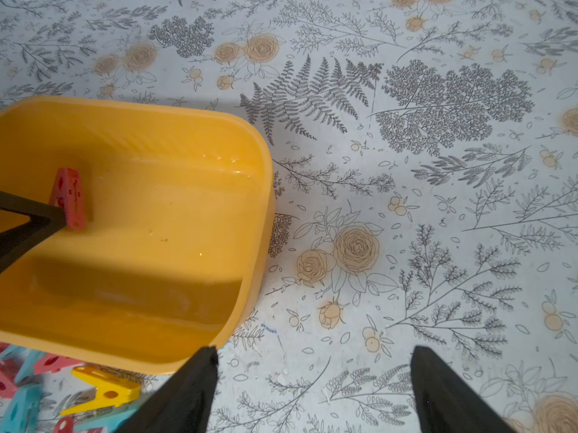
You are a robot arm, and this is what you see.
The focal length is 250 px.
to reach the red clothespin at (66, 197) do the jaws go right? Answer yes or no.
No.
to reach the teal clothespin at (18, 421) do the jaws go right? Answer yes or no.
No.
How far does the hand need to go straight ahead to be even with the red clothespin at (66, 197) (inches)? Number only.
5.9
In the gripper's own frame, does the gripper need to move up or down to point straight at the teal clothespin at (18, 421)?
down
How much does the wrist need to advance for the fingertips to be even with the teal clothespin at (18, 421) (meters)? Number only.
0.041
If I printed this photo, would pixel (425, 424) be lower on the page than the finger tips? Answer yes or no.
Yes.
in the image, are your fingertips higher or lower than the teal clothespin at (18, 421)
Higher.
